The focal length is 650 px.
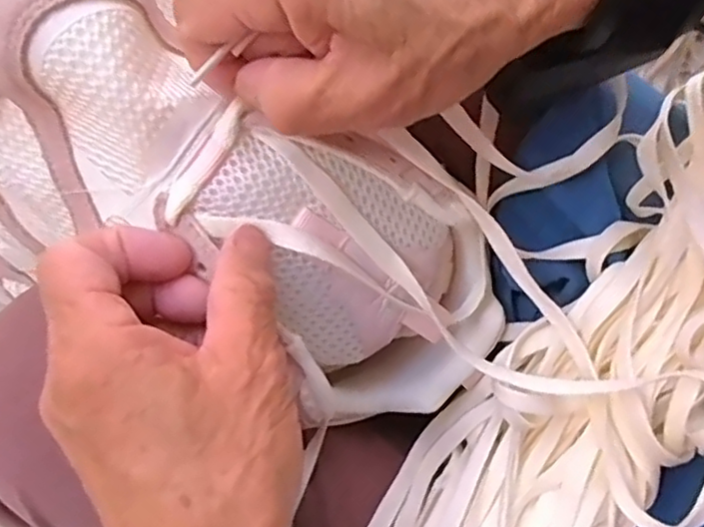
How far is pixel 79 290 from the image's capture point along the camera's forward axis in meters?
0.195

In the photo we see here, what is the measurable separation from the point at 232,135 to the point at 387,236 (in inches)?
2.73

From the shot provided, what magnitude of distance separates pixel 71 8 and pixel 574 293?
215mm

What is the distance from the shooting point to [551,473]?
270mm

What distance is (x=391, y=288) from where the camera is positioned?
256 millimetres

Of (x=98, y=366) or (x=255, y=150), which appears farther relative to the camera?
(x=255, y=150)

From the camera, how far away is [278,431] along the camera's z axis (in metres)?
0.186

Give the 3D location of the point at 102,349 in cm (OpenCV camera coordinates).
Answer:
(-6.7, 2.3, 17.8)

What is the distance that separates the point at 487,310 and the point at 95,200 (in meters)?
0.167

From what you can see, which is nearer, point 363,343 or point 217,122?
point 217,122

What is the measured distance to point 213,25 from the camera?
7.62 inches

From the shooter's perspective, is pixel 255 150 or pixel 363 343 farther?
pixel 363 343

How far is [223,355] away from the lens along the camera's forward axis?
0.191 m

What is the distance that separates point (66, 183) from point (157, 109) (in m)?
0.053

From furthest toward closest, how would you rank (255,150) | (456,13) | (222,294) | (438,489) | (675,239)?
1. (438,489)
2. (675,239)
3. (255,150)
4. (222,294)
5. (456,13)

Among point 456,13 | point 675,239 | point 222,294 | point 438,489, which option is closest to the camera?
point 456,13

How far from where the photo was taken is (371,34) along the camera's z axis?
179 millimetres

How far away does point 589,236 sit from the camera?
0.893ft

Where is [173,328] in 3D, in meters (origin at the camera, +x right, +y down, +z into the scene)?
(-0.062, 0.023, 0.232)

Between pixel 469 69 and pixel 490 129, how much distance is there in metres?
0.082

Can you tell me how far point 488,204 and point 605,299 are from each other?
0.208ft

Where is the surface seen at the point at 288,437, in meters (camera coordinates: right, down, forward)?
(-0.018, 0.050, 0.188)

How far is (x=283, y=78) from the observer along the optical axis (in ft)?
0.643
